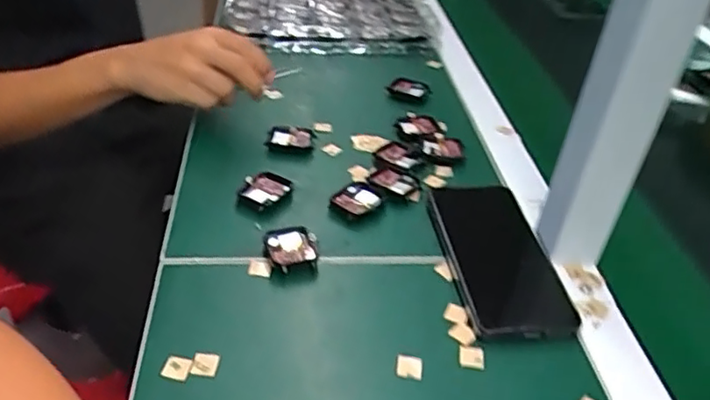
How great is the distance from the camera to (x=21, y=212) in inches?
31.67

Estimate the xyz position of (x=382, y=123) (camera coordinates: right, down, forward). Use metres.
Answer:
(0.029, -0.081, 0.651)

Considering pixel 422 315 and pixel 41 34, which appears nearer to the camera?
pixel 422 315

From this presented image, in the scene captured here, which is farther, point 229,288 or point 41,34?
point 41,34

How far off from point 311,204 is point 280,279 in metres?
0.094

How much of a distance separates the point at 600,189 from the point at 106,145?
26.05 inches

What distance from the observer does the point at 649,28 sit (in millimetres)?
356

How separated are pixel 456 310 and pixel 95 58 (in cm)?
43.6

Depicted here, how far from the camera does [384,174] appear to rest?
0.564m

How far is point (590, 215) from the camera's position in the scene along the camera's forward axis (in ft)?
1.627

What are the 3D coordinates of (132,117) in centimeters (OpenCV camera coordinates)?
(-32.6, -12.0, 89.9)

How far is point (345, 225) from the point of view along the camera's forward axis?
0.515 meters

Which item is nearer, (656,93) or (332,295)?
(656,93)

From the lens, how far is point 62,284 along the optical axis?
2.663 feet

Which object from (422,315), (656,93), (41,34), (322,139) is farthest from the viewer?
(41,34)

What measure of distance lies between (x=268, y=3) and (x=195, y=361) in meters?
0.607

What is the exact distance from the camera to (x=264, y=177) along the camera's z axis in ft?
1.765

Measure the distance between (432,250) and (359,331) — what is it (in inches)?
4.12

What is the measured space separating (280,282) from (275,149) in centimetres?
18.4

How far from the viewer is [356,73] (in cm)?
77.6

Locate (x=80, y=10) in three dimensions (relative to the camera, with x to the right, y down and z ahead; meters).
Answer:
(-0.366, -0.252, 0.815)

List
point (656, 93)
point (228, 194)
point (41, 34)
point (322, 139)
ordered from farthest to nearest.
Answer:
point (41, 34), point (322, 139), point (228, 194), point (656, 93)

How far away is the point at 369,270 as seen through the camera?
47.8cm
